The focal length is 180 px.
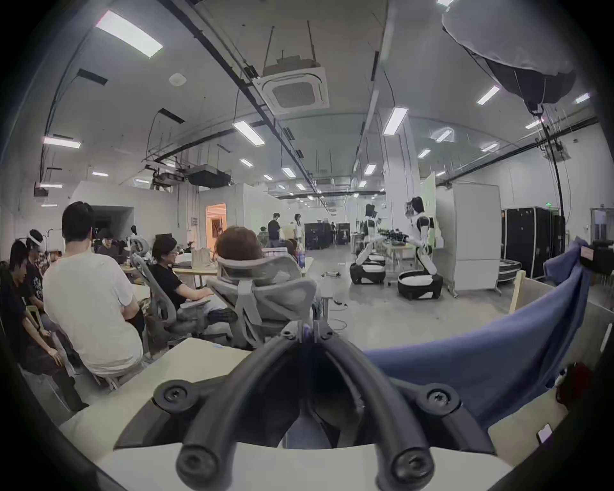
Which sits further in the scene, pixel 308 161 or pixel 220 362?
pixel 308 161

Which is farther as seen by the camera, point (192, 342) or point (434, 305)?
point (434, 305)

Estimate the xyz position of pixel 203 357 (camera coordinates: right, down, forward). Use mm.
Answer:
(-532, 569, 722)

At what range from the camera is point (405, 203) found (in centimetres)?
481.6

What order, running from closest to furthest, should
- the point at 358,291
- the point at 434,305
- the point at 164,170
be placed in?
1. the point at 434,305
2. the point at 358,291
3. the point at 164,170

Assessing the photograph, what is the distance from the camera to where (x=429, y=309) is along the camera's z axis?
199.5cm

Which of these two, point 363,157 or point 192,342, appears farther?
point 363,157

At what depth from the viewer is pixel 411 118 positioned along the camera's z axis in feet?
15.157

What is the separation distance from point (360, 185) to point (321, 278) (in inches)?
184.38

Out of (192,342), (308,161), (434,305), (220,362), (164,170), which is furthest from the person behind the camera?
(308,161)

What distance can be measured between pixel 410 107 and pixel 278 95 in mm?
4556

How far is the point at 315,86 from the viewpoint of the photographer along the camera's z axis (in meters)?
1.987

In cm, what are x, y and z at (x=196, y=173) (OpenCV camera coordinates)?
(-376.4, -247.4, 511.1)

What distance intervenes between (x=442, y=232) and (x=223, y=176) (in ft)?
22.016

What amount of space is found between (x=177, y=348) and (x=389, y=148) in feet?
21.087

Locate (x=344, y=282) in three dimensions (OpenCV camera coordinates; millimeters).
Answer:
(733, 725, 3551)

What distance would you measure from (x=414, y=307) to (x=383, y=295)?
599 mm

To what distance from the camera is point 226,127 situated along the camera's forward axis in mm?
4216

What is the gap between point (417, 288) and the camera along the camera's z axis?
2.269 metres

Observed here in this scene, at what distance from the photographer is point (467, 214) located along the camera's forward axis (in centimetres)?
204.4

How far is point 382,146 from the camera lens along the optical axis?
16.507ft

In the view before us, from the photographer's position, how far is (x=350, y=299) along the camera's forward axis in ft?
8.728

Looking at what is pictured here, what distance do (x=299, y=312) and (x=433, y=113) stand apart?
705.0 cm
